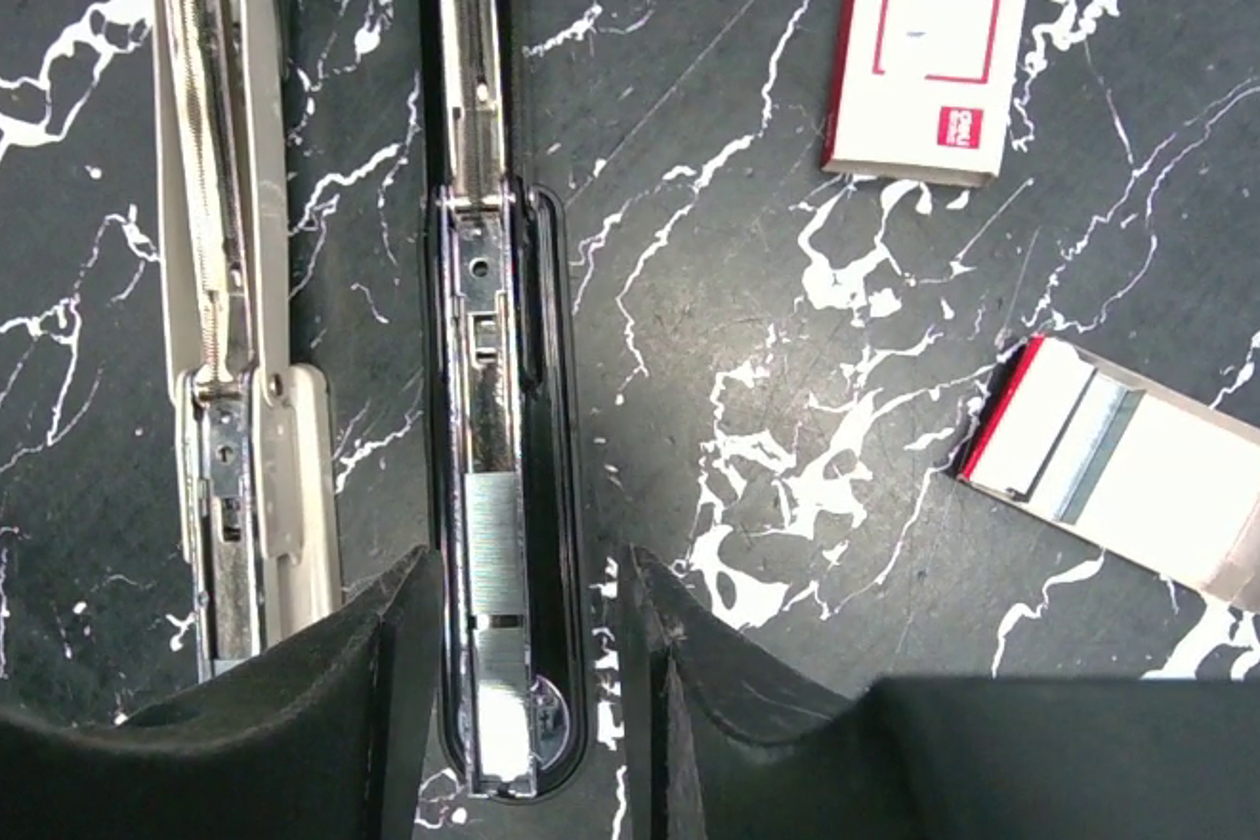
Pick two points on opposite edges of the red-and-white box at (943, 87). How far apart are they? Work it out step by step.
True size ≈ 4.0 cm
Endpoints: (835, 76), (1008, 94)
Size in the image = √((1008 - 835)² + (94 - 76)²) = 174 px
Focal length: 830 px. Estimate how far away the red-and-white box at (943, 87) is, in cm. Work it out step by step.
Depth = focal length × true size / size in the image = 830 × 4.0 / 174 = 19.1 cm
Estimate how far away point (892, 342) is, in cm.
20.6
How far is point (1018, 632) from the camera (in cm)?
20.8
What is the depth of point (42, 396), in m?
0.226
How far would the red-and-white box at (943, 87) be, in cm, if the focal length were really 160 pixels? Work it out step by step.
Depth = focal length × true size / size in the image = 160 × 4.0 / 174 = 3.7 cm
